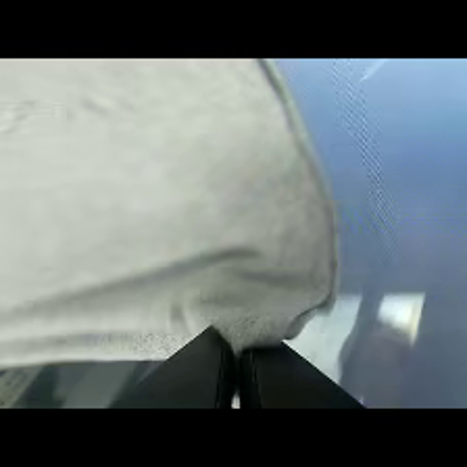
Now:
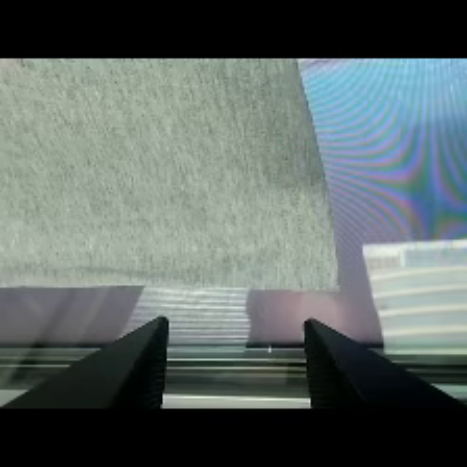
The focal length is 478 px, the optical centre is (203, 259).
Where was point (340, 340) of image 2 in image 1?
on the gripper
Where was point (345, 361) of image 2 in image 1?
on the gripper
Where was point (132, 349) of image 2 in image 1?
on the gripper
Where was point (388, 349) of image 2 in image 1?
out of view
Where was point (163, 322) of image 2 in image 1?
on the gripper
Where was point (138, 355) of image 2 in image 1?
on the gripper
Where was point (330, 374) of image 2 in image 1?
on the gripper
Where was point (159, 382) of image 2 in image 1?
on the gripper
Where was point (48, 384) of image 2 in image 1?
on the gripper
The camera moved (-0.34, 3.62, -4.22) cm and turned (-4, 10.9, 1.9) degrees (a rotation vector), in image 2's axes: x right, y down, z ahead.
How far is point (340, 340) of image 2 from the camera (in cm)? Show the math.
In image 1: it moves with the camera, so can't triangulate
Depth ≈ 14.1 cm
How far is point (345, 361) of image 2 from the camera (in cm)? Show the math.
In image 1: it moves with the camera, so can't triangulate
Depth ≈ 12.4 cm
